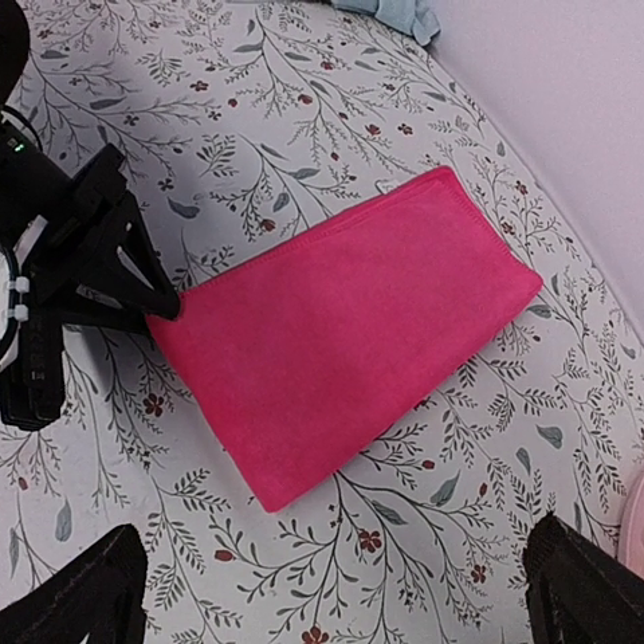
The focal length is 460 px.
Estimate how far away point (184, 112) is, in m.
0.369
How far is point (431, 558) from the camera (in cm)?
27.8
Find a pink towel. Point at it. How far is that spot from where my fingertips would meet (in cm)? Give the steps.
Where the fingertips would meet: at (336, 552), depth: about 9.3 cm
Pink towel: at (306, 349), depth: about 30.3 cm
Ahead = object depth - fingertip depth = 30.3 - 9.3 = 21.0 cm
Right of the fingertips: about -1.7 cm
Down from the fingertips: about -3.2 cm
Distance = sqrt(ahead^2 + right^2 + down^2) = sqrt(21.0^2 + (-1.7)^2 + (-3.2)^2) = 21.3 cm
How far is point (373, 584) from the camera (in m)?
0.261
